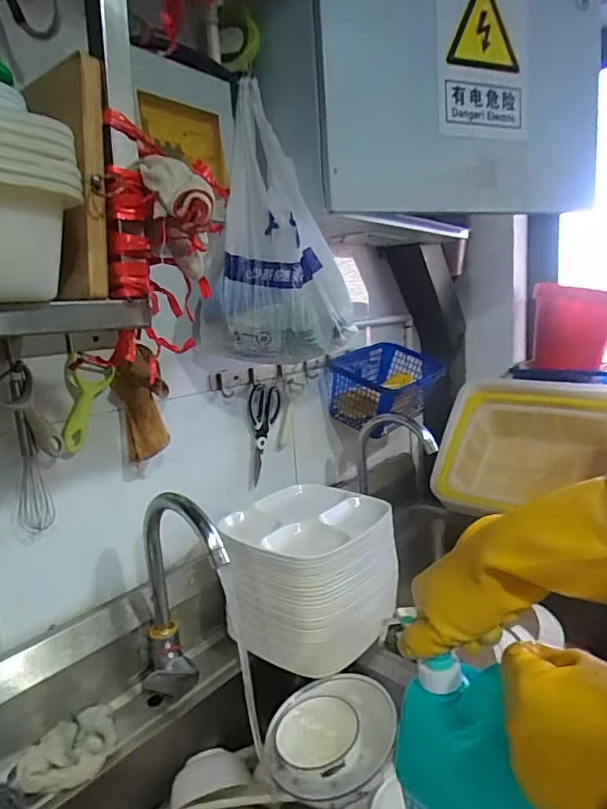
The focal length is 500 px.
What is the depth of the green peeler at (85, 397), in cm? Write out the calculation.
Edge pixels: (103, 370), (67, 455)
True size ≈ 13.1 cm
Apparent size = √((103 − 67)² + (455 − 370)²) = 92 px
Distance from the camera = focal length × true size ÷ apparent size = 500 × 13.1 ÷ 92 = 71.2 cm
